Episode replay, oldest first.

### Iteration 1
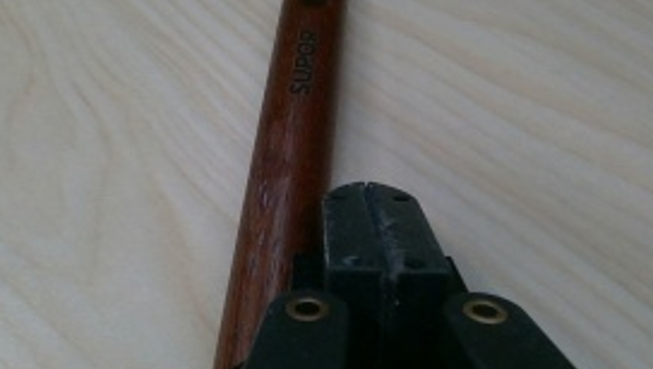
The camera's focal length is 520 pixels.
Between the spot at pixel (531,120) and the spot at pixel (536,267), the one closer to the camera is the spot at pixel (536,267).
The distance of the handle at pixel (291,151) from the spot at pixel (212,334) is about 4.1 cm.
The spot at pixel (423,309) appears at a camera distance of 7.2 cm.

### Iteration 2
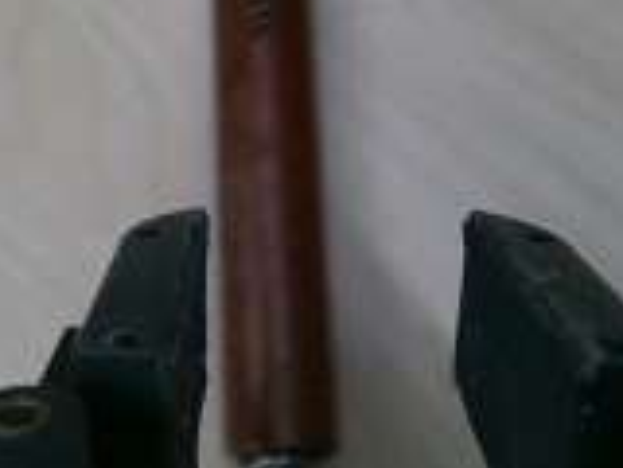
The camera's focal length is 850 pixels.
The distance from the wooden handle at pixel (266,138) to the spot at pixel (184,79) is 3.1 cm.
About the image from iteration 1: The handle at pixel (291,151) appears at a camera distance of 9.9 cm.
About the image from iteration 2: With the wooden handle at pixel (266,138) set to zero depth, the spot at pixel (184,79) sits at 2.2 cm.
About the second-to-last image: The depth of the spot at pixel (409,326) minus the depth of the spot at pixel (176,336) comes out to -3.6 cm.
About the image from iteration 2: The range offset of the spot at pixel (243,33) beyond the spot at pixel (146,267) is 5.6 cm.
